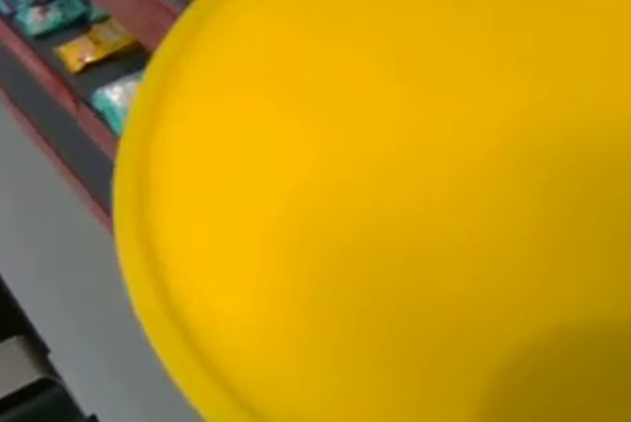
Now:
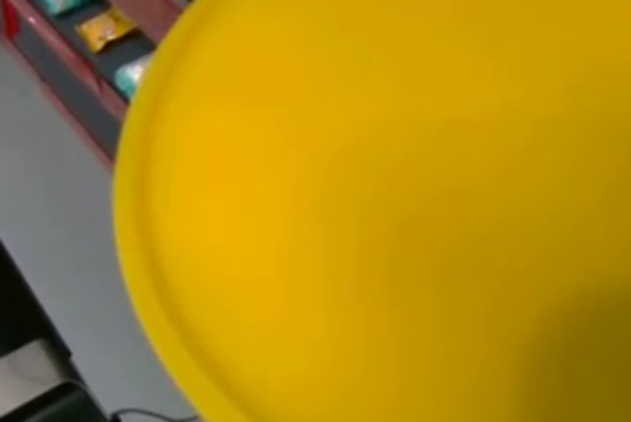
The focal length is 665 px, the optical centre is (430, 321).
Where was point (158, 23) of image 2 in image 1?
[152, 30]
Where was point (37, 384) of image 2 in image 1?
[13, 380]
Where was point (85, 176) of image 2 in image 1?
[59, 201]
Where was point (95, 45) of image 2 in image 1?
[74, 66]
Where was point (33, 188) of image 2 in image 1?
out of view
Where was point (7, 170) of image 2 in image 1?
out of view
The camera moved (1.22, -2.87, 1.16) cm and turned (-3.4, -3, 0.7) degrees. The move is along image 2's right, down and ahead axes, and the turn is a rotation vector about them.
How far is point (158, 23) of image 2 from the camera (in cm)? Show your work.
Same point in image 1: (152, 30)
Lens distortion: small
Without the rotation = (152, 30) rotated by (3.4, 3, -0.7) degrees = (181, -8)
Disparity in y = -8 - 23 = -31 px
Pixels from centre = -8 - 321 = -329 px
Depth = (focal length * move down - pixels from centre * move ahead) / disparity = (665 * (-2.87) - (-329) * 1.16) / (-31) = (-1908.55 - (-381.64)) / (-31) = -1526.91 / (-31) = 49.3 cm
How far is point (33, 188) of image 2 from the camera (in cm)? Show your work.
Same point in image 1: out of view, so can't triangulate
Depth by eye ~ 165.7 cm
